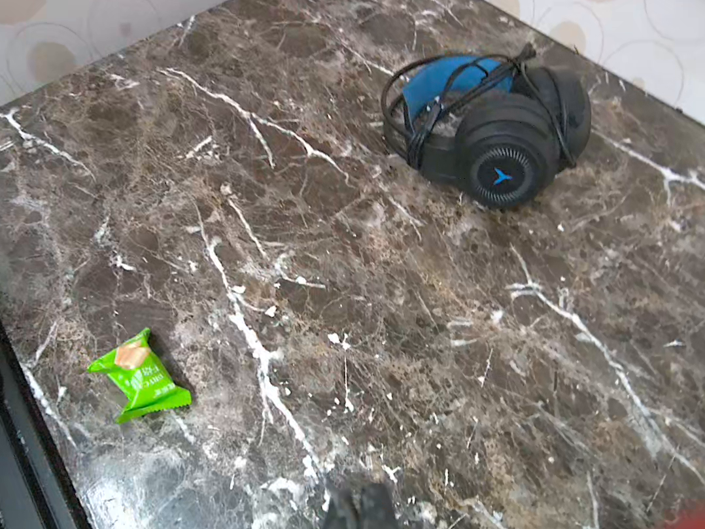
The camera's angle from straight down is 31 deg.
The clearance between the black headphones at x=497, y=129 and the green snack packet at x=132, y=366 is 11.0 inches.
